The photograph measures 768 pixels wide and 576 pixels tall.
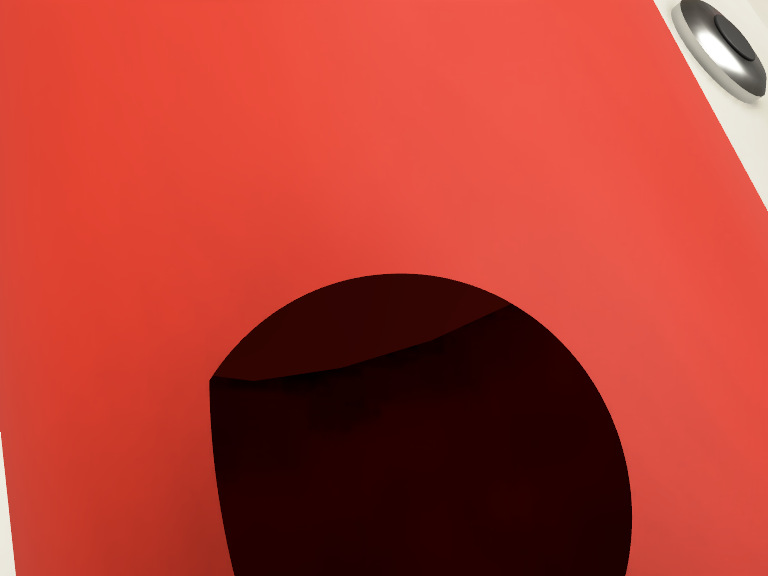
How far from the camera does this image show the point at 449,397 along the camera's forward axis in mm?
60

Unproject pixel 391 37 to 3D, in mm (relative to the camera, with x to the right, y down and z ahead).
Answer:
(0, -9, 23)

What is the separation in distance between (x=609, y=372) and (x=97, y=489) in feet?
0.059

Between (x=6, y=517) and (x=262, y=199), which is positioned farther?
(x=6, y=517)

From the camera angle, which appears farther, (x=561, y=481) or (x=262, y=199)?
(x=561, y=481)

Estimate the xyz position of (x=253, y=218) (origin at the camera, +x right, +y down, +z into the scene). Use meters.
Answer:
(-0.004, -0.002, 0.021)

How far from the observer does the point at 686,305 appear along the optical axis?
21 millimetres

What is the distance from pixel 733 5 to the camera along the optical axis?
0.754 m

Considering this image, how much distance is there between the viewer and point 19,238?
27 millimetres

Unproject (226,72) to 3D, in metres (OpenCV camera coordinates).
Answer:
(-0.006, -0.008, 0.022)

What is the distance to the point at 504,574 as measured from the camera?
55 mm

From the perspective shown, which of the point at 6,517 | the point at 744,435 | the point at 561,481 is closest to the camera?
the point at 744,435

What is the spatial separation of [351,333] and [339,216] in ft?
0.076

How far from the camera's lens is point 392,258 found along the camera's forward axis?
20 mm

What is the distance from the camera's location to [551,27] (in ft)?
0.080

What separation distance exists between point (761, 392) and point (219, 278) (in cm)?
1.9

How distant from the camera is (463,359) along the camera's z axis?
0.061 meters

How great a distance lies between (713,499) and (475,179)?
0.012 metres

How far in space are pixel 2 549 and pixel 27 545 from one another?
12.9 centimetres

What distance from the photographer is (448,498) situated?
0.058m

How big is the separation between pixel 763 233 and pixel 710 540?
0.052ft

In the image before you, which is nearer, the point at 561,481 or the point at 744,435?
the point at 744,435

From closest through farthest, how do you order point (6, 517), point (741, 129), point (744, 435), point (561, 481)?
point (744, 435)
point (561, 481)
point (6, 517)
point (741, 129)
